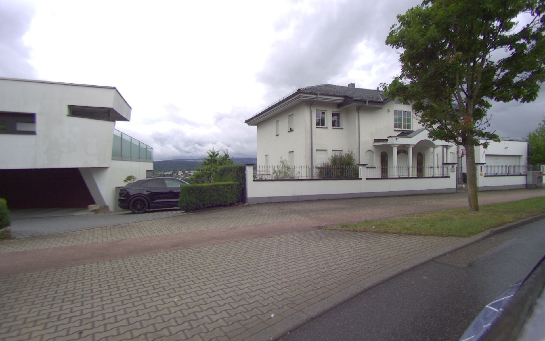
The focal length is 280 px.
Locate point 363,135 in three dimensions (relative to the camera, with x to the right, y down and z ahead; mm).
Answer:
(7027, -2273, 20934)

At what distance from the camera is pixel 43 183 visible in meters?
18.2

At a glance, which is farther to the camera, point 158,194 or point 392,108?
point 392,108

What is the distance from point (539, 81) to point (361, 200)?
7.85m

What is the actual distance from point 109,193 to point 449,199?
1951 cm

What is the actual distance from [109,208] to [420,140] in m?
21.5

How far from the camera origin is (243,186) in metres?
13.8

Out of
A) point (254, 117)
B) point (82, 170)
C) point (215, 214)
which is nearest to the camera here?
point (215, 214)

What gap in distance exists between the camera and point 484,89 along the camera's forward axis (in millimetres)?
10265

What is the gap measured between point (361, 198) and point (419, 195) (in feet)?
12.5

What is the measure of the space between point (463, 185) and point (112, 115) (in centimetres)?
2595

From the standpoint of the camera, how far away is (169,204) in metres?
13.1

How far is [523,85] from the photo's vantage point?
9.58 meters

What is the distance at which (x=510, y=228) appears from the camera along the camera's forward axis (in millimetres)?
6896

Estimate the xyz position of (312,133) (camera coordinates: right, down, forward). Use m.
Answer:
(3.20, -2.32, 20.50)

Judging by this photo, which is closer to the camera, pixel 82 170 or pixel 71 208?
pixel 82 170

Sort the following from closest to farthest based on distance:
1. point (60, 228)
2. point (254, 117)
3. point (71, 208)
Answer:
1. point (60, 228)
2. point (71, 208)
3. point (254, 117)

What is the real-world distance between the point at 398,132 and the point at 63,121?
22.3m

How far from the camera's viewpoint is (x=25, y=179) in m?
18.3

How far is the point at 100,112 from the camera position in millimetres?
17854

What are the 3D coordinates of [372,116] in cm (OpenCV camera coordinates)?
(783, -364, 2124)

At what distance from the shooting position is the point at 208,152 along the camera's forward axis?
28.0 m

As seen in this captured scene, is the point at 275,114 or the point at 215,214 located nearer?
the point at 215,214
